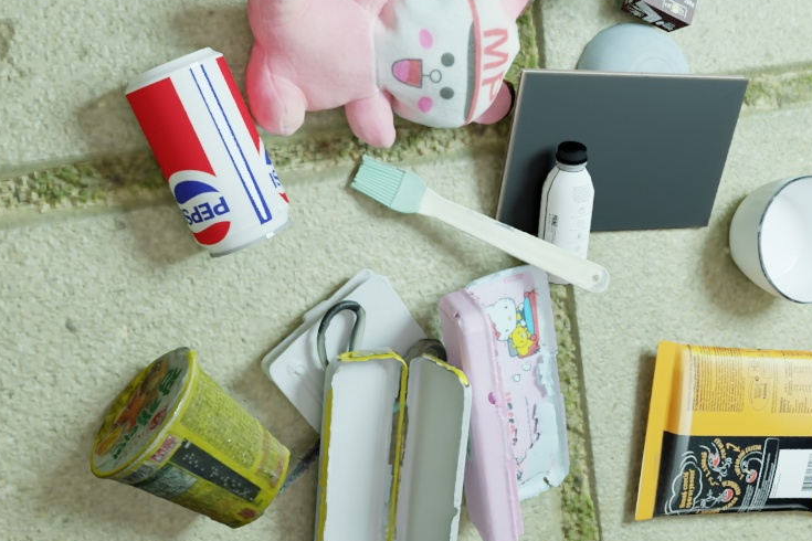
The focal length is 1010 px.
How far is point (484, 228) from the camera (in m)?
0.784
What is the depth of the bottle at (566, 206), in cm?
81.1
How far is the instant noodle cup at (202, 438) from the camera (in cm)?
70.5
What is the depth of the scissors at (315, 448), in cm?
76.2
